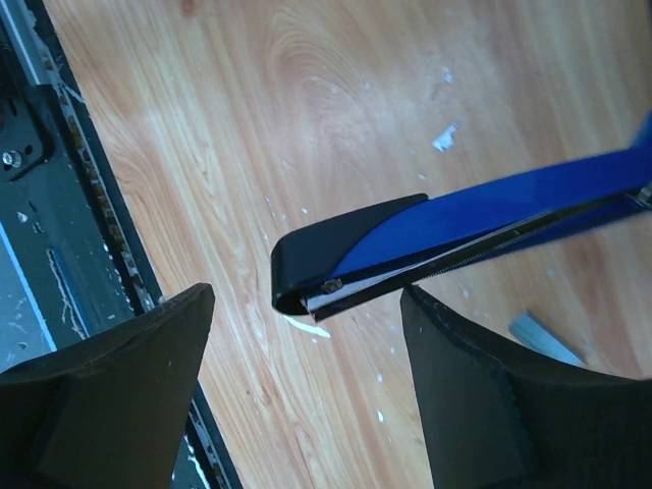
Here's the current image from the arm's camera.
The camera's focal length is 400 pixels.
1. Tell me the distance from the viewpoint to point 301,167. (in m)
About 0.229 meters from the camera.
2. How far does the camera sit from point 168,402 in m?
About 0.107 meters.
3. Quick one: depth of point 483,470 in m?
Estimated at 0.077 meters.
